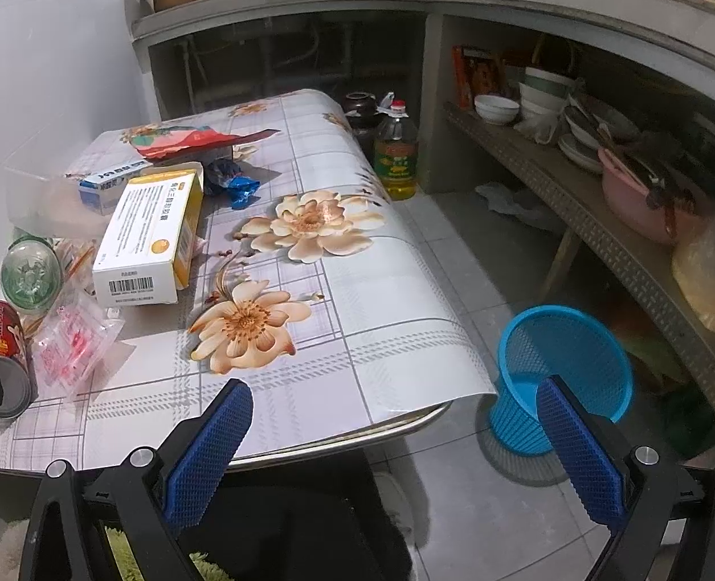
The distance from the camera to the surface at <317, 174> is 38.8 cm.
The surface at <318, 80> lies at roughly 133.2 cm from the camera.
With the surface at <147, 293> set to zero depth, the surface at <388, 158> sits at 89.9 cm.
Seen from the camera, the surface at <495, 423> lies at a depth of 60.5 cm.
Measured from the camera, the closer of the surface at <318, 440> and the surface at <417, 119> is the surface at <318, 440>.
The estimated distance from the surface at <318, 80> to the surface at <388, 158> is 59.2 cm.
